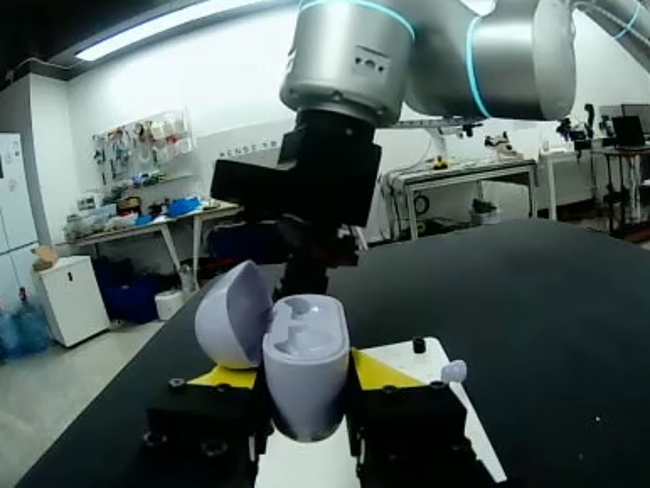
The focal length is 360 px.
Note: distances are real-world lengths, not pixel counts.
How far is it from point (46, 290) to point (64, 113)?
7.082 feet

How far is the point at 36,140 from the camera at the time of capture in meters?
2.48

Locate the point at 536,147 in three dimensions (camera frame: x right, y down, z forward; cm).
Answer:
(169.3, -73.7, 239.6)

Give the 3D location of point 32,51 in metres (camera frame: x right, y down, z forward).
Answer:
(-2.951, -1.886, 2.262)

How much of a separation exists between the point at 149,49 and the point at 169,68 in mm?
357

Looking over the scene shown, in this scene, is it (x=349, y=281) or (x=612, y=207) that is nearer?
(x=349, y=281)

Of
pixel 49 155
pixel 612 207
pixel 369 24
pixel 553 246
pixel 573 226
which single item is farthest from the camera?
pixel 49 155

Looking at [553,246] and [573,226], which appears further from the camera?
[573,226]

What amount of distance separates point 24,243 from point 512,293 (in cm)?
354.5

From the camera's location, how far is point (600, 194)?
9.362ft

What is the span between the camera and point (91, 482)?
17.1 centimetres

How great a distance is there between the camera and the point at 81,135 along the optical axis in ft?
9.94

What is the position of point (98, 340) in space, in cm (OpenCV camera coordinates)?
(-168.7, 76.3, 221.6)

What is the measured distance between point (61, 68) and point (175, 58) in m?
1.47

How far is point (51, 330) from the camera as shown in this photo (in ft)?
7.00

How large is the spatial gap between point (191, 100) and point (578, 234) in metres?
3.25

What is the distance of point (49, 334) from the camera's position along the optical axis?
2.15 meters

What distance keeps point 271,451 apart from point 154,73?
3.63 metres

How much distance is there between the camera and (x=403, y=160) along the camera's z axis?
9.743ft

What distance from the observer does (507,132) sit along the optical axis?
242.2 centimetres

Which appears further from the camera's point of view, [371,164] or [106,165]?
[106,165]

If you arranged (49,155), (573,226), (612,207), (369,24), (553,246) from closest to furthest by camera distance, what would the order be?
(369,24) → (553,246) → (573,226) → (612,207) → (49,155)

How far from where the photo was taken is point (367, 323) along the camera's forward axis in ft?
1.24
